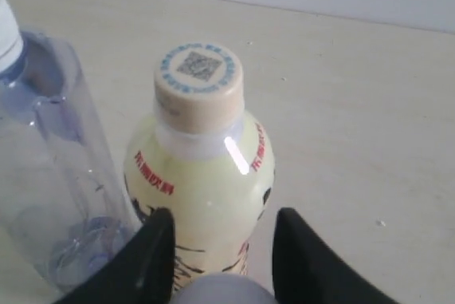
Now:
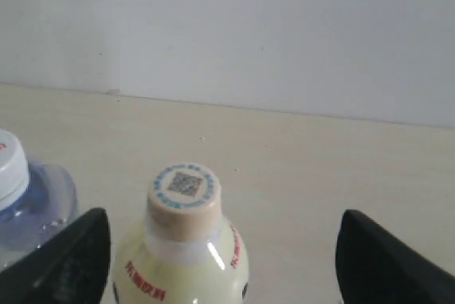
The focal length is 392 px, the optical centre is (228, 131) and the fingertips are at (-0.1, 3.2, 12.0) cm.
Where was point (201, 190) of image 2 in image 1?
[218, 74]
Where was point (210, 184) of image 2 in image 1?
[230, 69]
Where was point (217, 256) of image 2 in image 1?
[236, 155]
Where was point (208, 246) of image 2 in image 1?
[225, 142]
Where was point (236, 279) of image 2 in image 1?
[257, 183]
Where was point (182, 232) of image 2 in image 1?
[192, 122]
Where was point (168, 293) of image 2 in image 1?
[177, 188]
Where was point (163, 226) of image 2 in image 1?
[171, 113]
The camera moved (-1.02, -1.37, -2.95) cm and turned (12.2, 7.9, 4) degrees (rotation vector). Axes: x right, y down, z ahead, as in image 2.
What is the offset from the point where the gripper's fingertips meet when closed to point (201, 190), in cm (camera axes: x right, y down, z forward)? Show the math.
Same point in image 1: (218, 74)
Lens distortion: small
Without the rotation = (218, 74) rotated by (-12.2, -7.9, -4) degrees = (162, 161)
Shift in x = 162 - 201 = -39 px
Pixels from centre = 162 - 228 = -66 px
Depth = (focal length · move right - pixels from centre · move ahead) / shift = (392 · (-1.02) - (-66) · (-2.95)) / (-39) = (-399.84 - 194.7) / (-39) = -594.54 / (-39) = 15.2 cm
Right of the camera = (x - centre x) · depth / focal length = (201 - 228) · 15.2 / 392 = -1.0 cm
Down from the camera = (y - centre y) · depth / focal length = (190 - 131) · 15.2 / 392 = 2.3 cm
Offset = (right, down, depth) - fingertips = (-1.0, 2.3, 15.2) - (-0.1, 3.2, 12.0) = (-0.9, -0.9, 3.2) cm
Is that point where the fingertips would close? no
